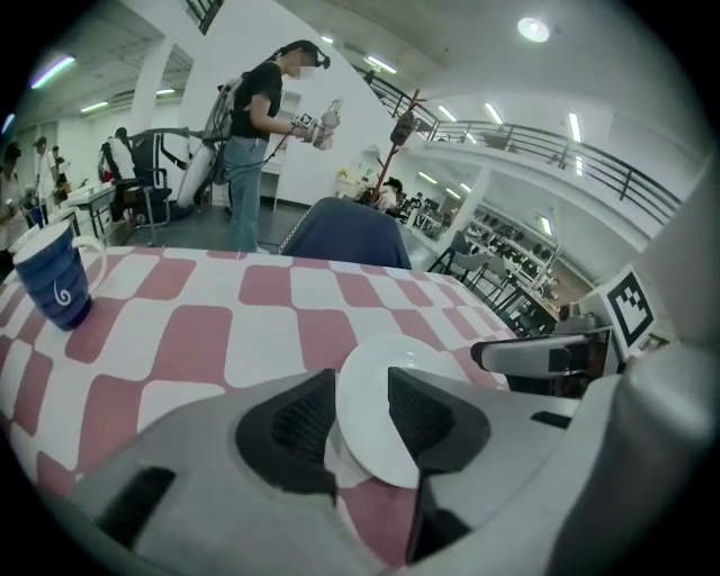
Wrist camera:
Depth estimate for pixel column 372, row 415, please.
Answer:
0.125 m
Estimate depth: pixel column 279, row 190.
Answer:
2.533 m
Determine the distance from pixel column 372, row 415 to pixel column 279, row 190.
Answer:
3.307 m
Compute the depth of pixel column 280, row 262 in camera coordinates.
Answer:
0.257 m
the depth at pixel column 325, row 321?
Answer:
0.200 m
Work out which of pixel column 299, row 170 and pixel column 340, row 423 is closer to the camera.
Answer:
Pixel column 340, row 423
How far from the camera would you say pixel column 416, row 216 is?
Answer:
4.737 m
